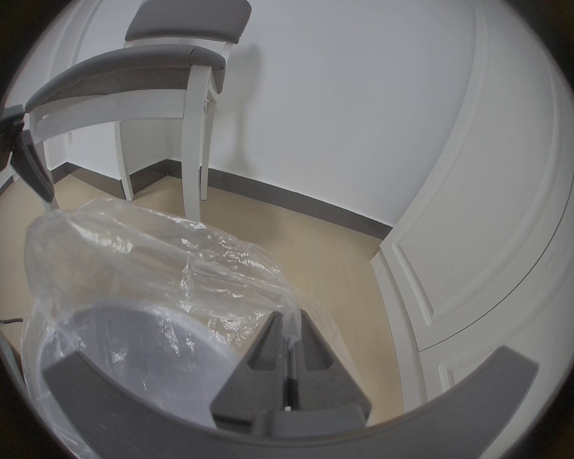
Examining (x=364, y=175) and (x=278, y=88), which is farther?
(x=364, y=175)

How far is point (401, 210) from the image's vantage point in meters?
0.66

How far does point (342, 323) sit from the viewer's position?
1.198ft

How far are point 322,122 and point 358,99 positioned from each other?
16.3cm

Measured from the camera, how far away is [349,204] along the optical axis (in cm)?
68.4

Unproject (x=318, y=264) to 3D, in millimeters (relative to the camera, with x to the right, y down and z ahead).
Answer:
(107, 118, 513)

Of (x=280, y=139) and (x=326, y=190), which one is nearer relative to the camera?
(x=280, y=139)

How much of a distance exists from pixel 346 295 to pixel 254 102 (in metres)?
0.75

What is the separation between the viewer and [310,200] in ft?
2.29

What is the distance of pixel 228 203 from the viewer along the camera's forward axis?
24.96 inches

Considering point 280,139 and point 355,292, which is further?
point 280,139

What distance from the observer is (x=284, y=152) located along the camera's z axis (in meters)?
0.58

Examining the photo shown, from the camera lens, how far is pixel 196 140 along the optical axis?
0.574 feet

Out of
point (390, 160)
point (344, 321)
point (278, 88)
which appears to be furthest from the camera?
point (390, 160)

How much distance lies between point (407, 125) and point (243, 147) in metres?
0.68

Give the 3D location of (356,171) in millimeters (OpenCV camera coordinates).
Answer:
(290, -246, 591)

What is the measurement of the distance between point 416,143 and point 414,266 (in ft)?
1.67

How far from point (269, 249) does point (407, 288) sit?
44.2cm

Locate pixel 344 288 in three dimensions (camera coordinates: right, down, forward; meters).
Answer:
(0.186, 0.188, 0.461)

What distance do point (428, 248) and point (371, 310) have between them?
0.830 ft

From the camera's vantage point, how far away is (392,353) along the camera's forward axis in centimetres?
31.1

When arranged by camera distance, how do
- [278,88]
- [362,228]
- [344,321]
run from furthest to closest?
[362,228] > [278,88] > [344,321]

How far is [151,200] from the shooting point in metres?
0.50
